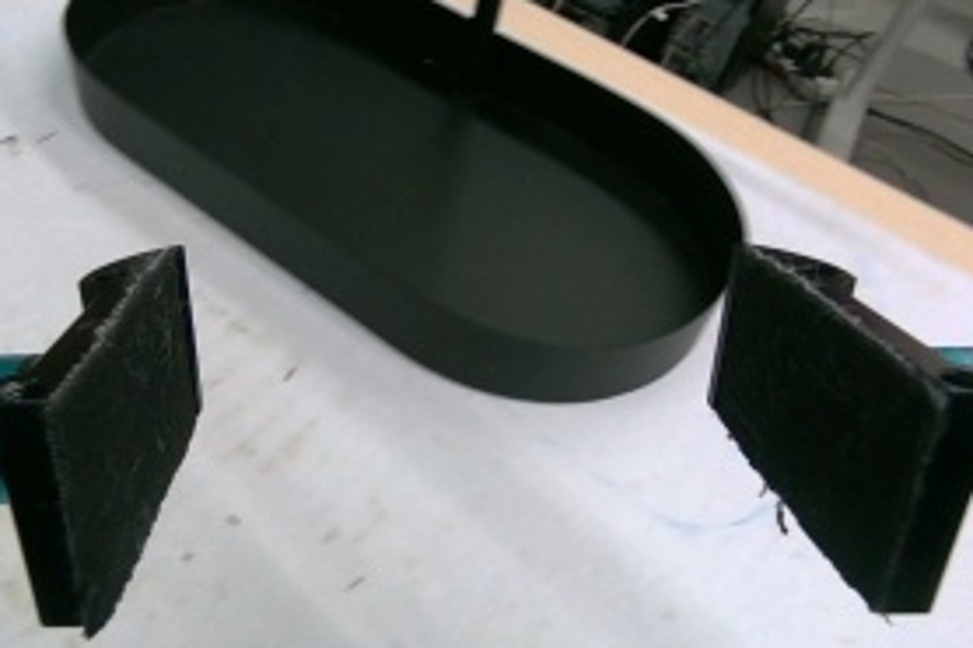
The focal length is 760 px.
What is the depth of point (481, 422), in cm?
23.8
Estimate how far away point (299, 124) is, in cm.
32.6
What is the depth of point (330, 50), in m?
0.366
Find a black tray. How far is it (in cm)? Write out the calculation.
Position in the image: (495, 211)
Opposite edges: (75, 1), (701, 323)
Apparent size = √((701 - 75)² + (323 - 1)²) = 704 px
Actual size ≈ 28.8 cm
Depth = focal length · actual size / apparent size = 760 · 28.8 / 704 = 31.1 cm
